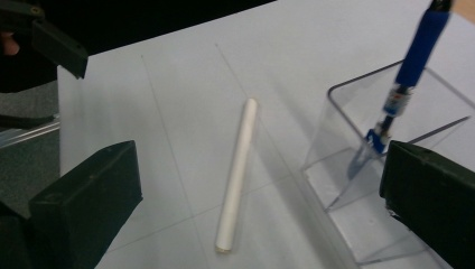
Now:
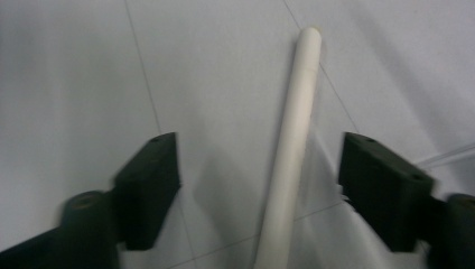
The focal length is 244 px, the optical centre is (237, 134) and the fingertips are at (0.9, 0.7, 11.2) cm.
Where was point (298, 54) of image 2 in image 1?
[244, 112]
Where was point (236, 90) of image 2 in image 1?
[213, 132]
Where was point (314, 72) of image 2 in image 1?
[251, 120]
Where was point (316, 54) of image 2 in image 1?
[253, 111]
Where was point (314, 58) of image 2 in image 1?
[251, 114]
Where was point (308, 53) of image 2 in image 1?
[248, 111]
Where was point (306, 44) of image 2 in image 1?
[248, 107]
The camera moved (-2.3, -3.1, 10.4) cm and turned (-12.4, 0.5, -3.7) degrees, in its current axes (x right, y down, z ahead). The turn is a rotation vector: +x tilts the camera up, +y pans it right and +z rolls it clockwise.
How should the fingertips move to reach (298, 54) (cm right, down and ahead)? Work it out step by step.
Match in image 1: (244, 112)
Lens distortion: small
Without the rotation = (244, 112) rotated by (12.4, -0.5, 3.7) degrees = (245, 57)
Disparity in x = 245 - 298 = -53 px
Pixels from centre = 245 - 237 = 8 px
Depth = (focal length · move right - pixels from centre · move ahead) / disparity = (244 · (-2.3) - 8 · 10.4) / (-53) = (-561.2 - 83.2) / (-53) = -644.4 / (-53) = 12.2 cm
Right of the camera = (x - centre x) · depth / focal length = (298 - 237) · 12.2 / 244 = 3.0 cm
Down from the camera = (y - centre y) · depth / focal length = (54 - 134) · 12.2 / 244 = -4.0 cm
Offset = (right, down, depth) - fingertips = (3.0, -4.0, 12.2) - (0.9, 0.7, 11.2) = (2.1, -4.7, 1.0) cm
Is that point where the fingertips would close? no
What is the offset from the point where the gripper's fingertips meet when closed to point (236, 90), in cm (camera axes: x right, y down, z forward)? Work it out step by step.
Match in image 1: (213, 132)
Lens distortion: small
Without the rotation = (213, 132) rotated by (12.4, -0.5, 3.7) degrees = (212, 77)
Disparity in x = 212 - 236 = -24 px
Pixels from centre = 212 - 237 = -25 px
Depth = (focal length · move right - pixels from centre · move ahead) / disparity = (244 · (-2.3) - (-25) · 10.4) / (-24) = (-561.2 - (-260)) / (-24) = -301.2 / (-24) = 12.5 cm
Right of the camera = (x - centre x) · depth / focal length = (236 - 237) · 12.5 / 244 = -0.1 cm
Down from the camera = (y - centre y) · depth / focal length = (90 - 134) · 12.5 / 244 = -2.3 cm
Offset = (right, down, depth) - fingertips = (-0.1, -2.3, 12.5) - (0.9, 0.7, 11.2) = (-1.0, -3.0, 1.3) cm
Is that point where the fingertips would close? no
